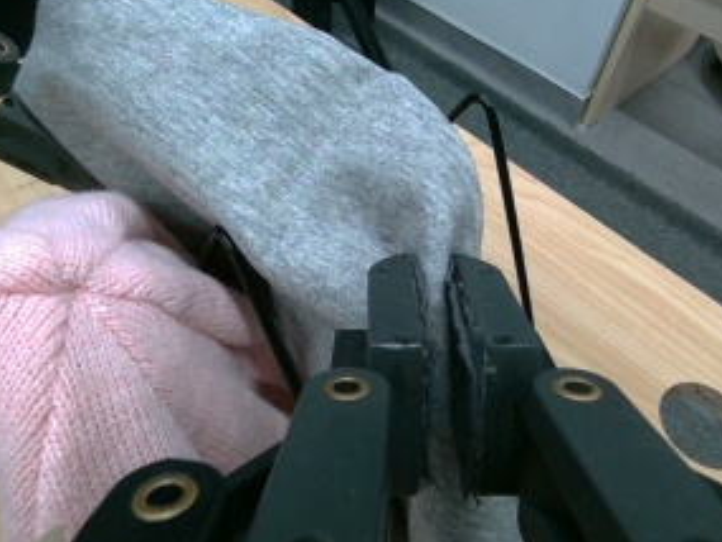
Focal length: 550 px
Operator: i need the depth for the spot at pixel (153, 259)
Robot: Approx. 12.1 cm
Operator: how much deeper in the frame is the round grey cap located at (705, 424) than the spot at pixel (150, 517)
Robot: Approx. 24.1 cm
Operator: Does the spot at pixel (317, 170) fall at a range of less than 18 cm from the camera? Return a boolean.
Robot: True
